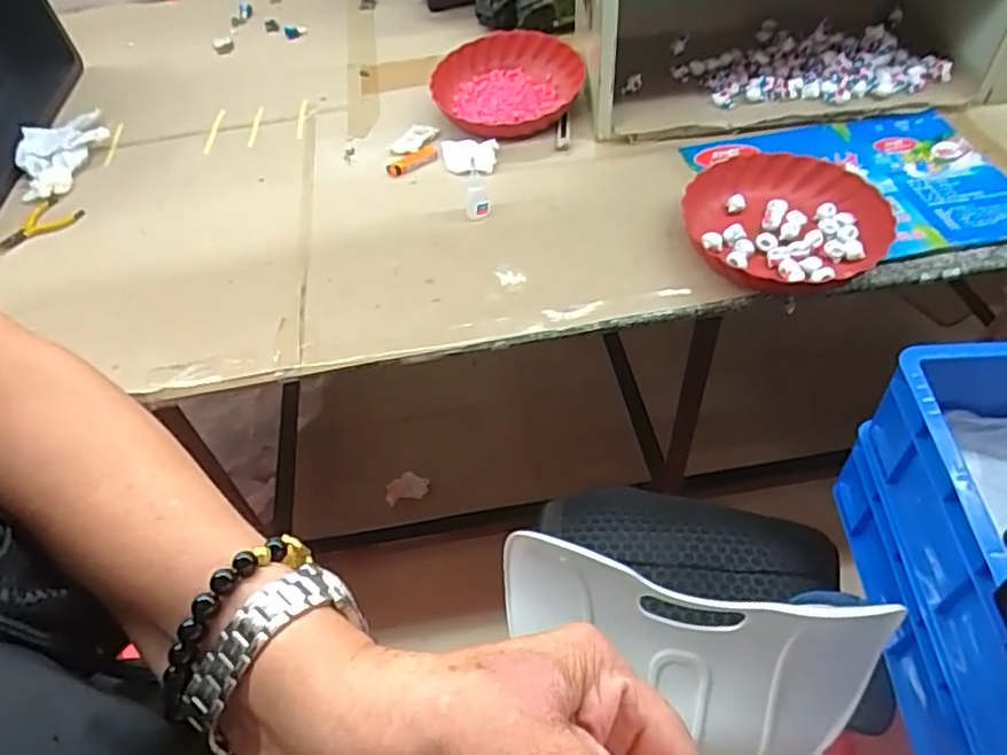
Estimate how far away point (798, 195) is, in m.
0.865
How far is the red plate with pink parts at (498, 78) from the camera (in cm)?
116.0
